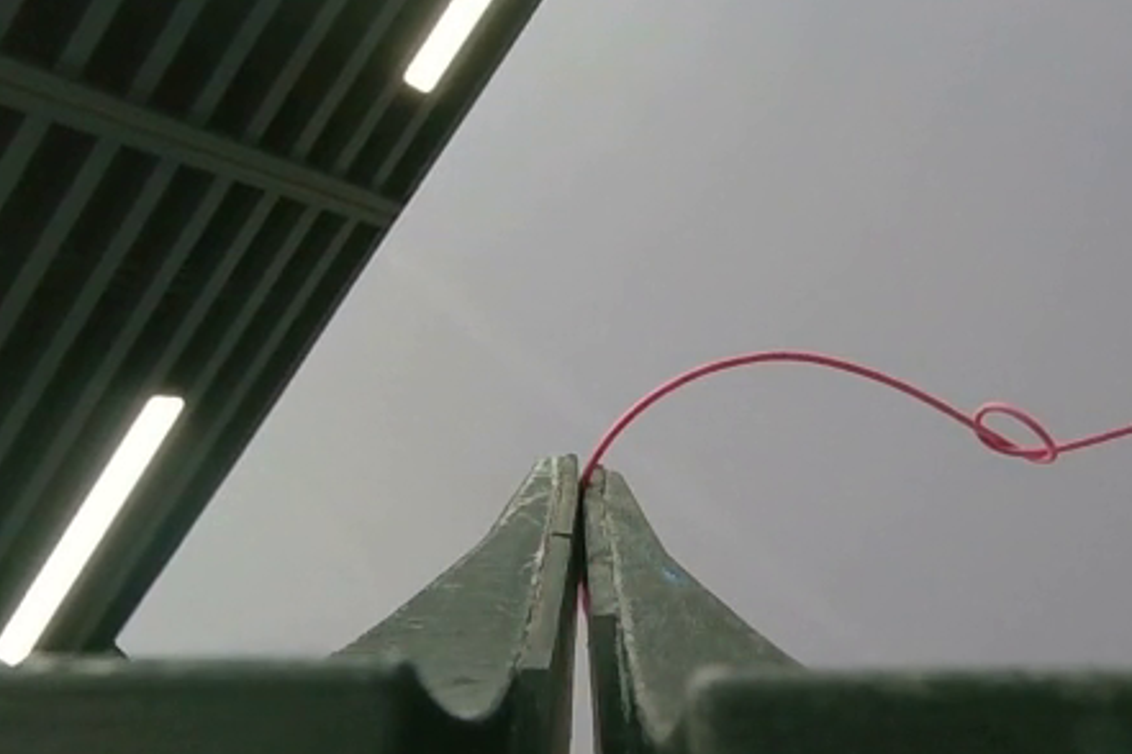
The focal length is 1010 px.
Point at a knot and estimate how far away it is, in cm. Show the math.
Location: (1043, 452)
Endpoints: (974, 413), (1059, 456)
Apparent size = √((1059 - 974)² + (456 - 413)²) = 95 px
Physical size ≈ 5.0 cm
Distance = focal length × physical size / apparent size = 1010 × 5.0 / 95 = 53.2 cm
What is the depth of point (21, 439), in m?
2.16
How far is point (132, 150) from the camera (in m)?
1.91
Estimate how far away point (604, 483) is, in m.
0.13
